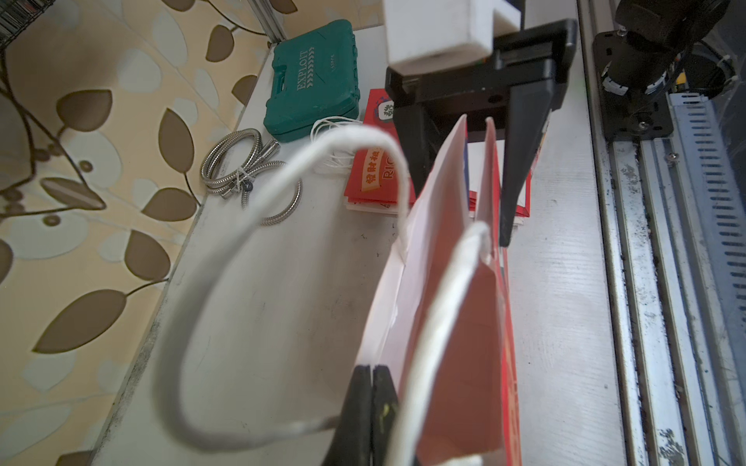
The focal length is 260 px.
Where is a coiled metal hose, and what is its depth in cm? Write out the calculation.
Position in the image: (237, 181)
Edge pixels: (213, 194), (261, 142)
Apparent span = √((261 − 213)² + (194 − 142)²) = 71 px
Real span ≈ 14.2 cm
Distance from the camera = focal length × real span ÷ apparent span = 260 × 14.2 ÷ 71 = 52.0 cm
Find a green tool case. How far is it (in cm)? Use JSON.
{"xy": [314, 63], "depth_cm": 53.5}
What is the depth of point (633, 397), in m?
0.27
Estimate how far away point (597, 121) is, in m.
0.38
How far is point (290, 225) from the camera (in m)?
0.47
